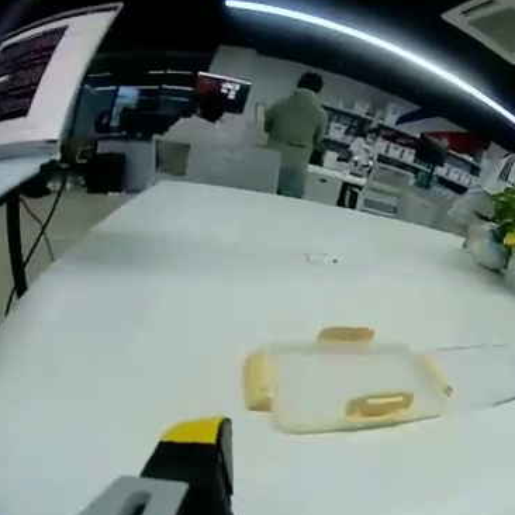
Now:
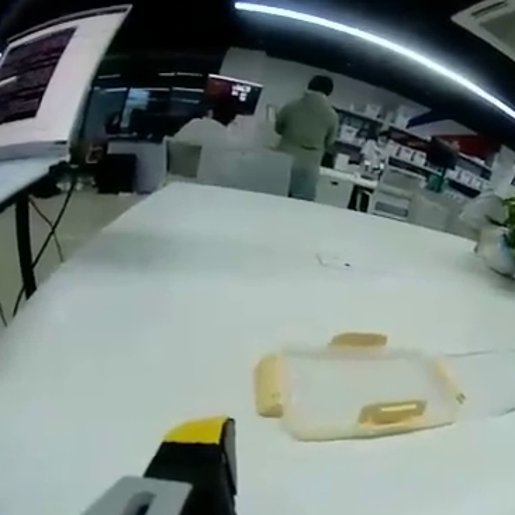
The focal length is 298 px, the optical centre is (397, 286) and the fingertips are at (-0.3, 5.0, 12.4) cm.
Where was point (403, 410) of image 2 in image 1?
[389, 402]
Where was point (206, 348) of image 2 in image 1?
[195, 345]
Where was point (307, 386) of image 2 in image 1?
[295, 381]
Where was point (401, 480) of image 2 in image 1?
[390, 472]
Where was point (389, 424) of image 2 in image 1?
[376, 416]
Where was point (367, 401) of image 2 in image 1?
[355, 394]
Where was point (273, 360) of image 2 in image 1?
[261, 356]
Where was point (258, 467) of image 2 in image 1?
[249, 461]
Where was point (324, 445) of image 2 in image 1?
[313, 438]
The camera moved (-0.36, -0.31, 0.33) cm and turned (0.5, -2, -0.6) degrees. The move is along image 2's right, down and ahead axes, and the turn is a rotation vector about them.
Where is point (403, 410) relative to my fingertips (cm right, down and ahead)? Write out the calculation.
In image 1: (389, 402)
Lens distortion: small
Corrected for the turn = (389, 402) rotated by (-0.5, 2, 0.6) degrees = (398, 405)
Parallax in x = 398 − 403 = -5 px, too small to triangulate
Estimated depth ≈ 22.9 cm
Right of the camera ≈ 0.4 cm
Down from the camera ≈ 10.1 cm
Offset = (right, down, depth) − fingertips = (0.4, 10.1, 22.9) − (-0.3, 5.0, 12.4) = (0.7, 5.1, 10.5) cm
Between the fingers? no
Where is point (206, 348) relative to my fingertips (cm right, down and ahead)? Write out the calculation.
In image 1: (195, 345)
Lens distortion: too large to triangulate
Estimated depth ≈ 23.9 cm
Right of the camera ≈ -18.4 cm
Down from the camera ≈ 5.9 cm
Offset = (right, down, depth) − fingertips = (-18.4, 5.9, 23.9) − (-0.3, 5.0, 12.4) = (-18.1, 0.9, 11.5) cm
Between the fingers? no
